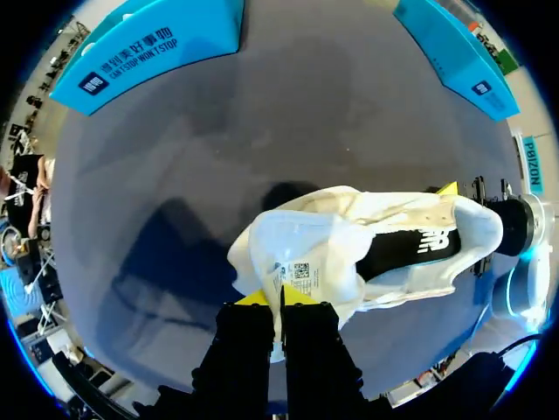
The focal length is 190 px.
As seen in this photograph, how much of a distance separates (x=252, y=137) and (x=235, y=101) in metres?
0.059

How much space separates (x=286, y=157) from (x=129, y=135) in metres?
0.244

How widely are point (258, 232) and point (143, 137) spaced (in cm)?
23.0

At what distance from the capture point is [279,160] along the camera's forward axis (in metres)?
0.195

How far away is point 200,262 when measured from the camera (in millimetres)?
196

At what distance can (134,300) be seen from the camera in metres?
0.198

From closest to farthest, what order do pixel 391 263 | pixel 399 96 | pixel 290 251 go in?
1. pixel 290 251
2. pixel 391 263
3. pixel 399 96

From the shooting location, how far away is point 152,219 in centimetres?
19.6

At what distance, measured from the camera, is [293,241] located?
0.400 feet

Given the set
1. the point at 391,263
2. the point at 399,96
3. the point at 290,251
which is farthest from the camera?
the point at 399,96

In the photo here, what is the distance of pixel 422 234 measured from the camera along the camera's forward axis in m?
0.156

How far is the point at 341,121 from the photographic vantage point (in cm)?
19.4

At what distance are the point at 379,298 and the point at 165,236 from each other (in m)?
0.254

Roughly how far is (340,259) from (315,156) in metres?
0.119

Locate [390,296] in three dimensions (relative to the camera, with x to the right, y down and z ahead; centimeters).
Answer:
(11.9, 8.6, 15.5)

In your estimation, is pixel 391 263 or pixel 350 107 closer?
pixel 391 263

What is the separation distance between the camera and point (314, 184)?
195 millimetres

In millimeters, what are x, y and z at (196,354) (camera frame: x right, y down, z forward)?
(-123, 210, 197)

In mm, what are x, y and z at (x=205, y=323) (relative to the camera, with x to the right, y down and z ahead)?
(-94, 141, 197)

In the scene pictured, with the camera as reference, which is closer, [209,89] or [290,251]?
[290,251]

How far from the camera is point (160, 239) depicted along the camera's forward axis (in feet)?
0.643

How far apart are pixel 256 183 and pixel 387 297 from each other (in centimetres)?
18.8
